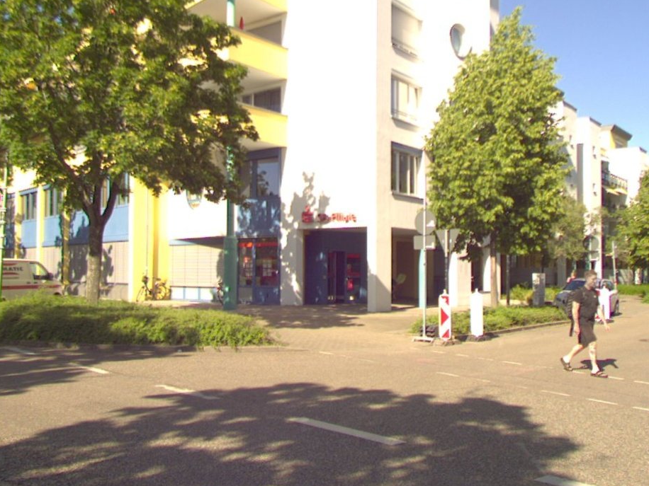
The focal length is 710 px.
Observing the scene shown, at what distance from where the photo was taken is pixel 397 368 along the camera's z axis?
1236cm

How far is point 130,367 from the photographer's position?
1191cm

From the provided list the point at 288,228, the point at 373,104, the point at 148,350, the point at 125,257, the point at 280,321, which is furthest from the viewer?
the point at 125,257

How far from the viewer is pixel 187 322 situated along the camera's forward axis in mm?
14974

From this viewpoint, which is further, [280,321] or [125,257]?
[125,257]

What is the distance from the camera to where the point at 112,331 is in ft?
48.3

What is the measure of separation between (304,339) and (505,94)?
9.93 meters

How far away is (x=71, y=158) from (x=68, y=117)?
188 centimetres

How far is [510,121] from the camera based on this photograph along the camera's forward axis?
21.2 m

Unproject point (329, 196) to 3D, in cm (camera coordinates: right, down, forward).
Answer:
(18, -175, 2712)

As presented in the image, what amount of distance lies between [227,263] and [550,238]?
11.4 metres

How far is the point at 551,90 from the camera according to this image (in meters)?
22.5

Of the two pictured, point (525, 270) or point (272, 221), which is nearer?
point (272, 221)

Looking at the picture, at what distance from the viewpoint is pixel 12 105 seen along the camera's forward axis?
47.1ft

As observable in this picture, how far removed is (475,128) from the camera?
2227 cm

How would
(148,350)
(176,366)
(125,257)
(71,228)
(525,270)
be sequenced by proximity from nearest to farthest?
(176,366)
(148,350)
(125,257)
(71,228)
(525,270)

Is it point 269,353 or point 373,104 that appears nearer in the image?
point 269,353

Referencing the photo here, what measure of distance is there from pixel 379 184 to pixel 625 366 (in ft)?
46.3

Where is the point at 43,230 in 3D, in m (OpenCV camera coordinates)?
(-16.22, -0.68, 40.09)

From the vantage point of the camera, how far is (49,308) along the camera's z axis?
17.5 m

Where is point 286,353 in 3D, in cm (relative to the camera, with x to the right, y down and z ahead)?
(-80, 224, 1472)

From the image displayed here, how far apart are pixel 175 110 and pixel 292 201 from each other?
547 inches

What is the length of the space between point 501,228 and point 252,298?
11050mm
